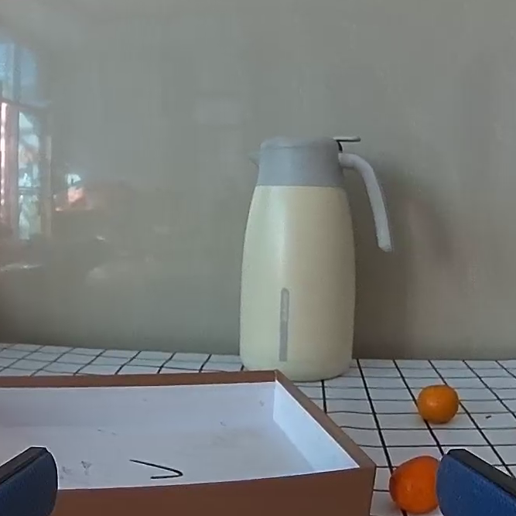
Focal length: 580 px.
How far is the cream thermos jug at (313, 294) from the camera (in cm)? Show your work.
True size ~ 27.0 cm
Opposite edges: (309, 380), (323, 139)
Size in the image = sqrt((323 - 309)**2 + (380 - 139)**2) = 241 px
Distance from the camera = focal length * true size / size in the image = 580 * 27.0 / 241 = 65.0 cm
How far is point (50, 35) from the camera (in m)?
0.752
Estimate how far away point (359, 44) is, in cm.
71.4
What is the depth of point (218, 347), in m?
0.796
